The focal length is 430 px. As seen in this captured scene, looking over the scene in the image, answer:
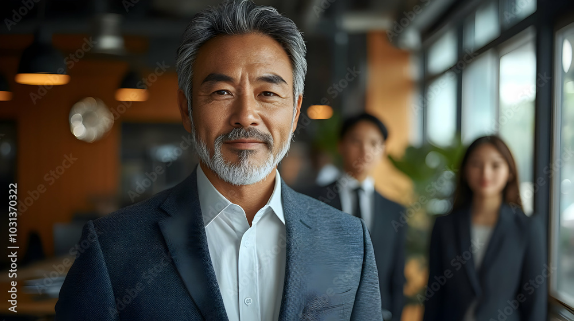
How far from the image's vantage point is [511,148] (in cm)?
391

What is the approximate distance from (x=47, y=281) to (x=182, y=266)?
2.63 meters

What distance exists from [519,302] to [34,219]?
6.42 metres

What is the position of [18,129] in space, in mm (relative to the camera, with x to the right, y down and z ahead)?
(-4101, -469, 6570)

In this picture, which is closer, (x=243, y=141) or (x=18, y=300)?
(x=243, y=141)

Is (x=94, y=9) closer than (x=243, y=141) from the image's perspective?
No

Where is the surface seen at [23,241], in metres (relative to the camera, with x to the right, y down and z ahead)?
(-3.64, 1.11, 5.93)

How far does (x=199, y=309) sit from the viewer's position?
1.21 meters

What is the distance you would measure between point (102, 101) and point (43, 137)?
106 cm

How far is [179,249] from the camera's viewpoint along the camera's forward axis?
1.26 m

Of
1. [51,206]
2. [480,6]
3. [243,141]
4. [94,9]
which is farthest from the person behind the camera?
[51,206]

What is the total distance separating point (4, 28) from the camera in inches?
222

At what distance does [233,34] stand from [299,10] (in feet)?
15.5

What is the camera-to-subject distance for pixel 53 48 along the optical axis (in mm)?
3156

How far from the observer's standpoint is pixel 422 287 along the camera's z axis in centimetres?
438

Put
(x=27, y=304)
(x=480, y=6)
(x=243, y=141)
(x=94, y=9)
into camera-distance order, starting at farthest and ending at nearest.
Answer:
(x=94, y=9) → (x=480, y=6) → (x=27, y=304) → (x=243, y=141)

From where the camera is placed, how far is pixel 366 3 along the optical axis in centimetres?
568

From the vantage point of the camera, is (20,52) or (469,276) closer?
(469,276)

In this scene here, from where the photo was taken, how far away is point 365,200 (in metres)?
3.46

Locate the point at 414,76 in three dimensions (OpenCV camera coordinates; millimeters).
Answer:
(1841, -1212, 6199)

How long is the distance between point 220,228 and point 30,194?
652cm

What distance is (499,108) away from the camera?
160 inches

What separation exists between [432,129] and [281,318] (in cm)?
517
